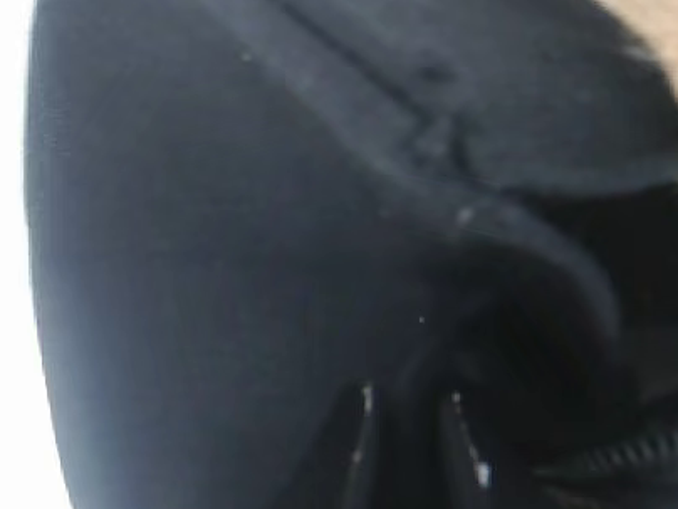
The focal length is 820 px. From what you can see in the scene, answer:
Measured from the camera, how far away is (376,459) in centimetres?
9.6

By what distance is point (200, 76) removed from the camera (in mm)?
129

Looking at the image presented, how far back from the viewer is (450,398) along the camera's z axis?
0.112 m

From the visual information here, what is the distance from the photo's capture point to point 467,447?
0.095 m

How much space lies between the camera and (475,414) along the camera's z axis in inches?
4.19

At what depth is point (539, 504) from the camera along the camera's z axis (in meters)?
0.086
